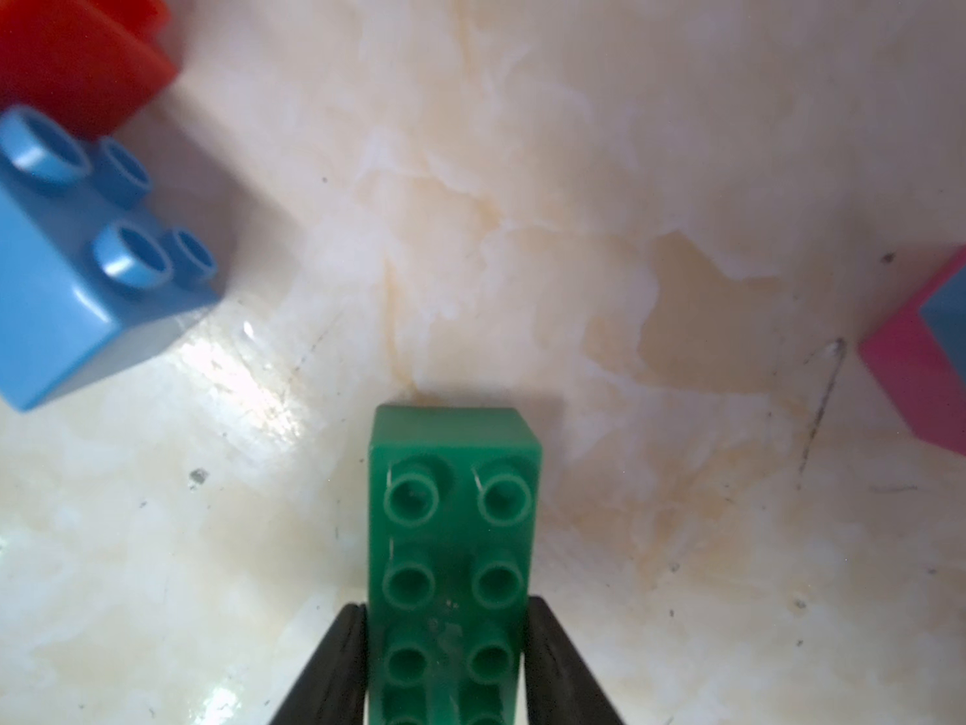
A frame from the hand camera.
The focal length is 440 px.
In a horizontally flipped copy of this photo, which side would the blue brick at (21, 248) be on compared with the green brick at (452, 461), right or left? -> Right.
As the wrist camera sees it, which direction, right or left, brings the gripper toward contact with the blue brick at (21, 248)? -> Left.
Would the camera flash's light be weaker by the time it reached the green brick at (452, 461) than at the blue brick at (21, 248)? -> Yes.
